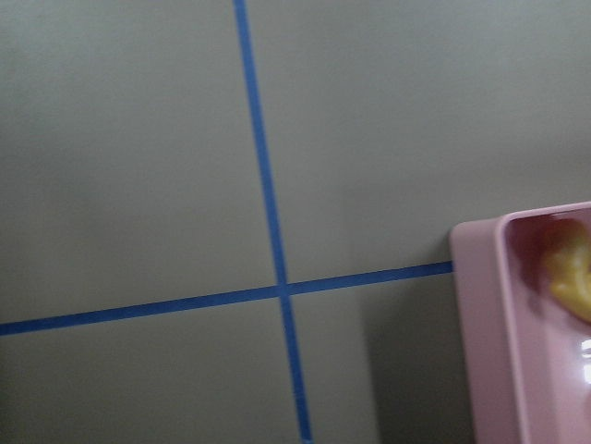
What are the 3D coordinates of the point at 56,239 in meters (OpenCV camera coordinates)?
(-0.200, 0.012, 0.359)

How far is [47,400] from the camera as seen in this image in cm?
36.0

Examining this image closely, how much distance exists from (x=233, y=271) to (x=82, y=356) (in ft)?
0.475

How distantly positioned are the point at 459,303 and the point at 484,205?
8.7 cm

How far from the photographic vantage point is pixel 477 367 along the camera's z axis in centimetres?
34.5

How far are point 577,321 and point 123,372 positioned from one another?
388 millimetres

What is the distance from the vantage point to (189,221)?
362mm

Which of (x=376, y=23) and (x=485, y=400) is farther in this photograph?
(x=376, y=23)

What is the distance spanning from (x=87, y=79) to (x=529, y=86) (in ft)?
1.231

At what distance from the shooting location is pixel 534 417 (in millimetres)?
364

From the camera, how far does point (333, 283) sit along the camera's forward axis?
36.6 centimetres

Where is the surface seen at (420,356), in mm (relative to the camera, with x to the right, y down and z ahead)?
(107, 113, 367)

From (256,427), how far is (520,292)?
25.1cm

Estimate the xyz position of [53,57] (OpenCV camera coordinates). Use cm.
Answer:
(-20.3, -13.9, 35.7)

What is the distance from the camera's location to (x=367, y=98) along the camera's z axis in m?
0.365

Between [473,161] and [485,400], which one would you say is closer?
[485,400]

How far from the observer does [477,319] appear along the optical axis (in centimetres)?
33.1

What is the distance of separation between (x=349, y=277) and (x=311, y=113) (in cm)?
14.3

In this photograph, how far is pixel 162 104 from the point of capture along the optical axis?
36.0 centimetres

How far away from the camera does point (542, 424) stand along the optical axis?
0.364 m
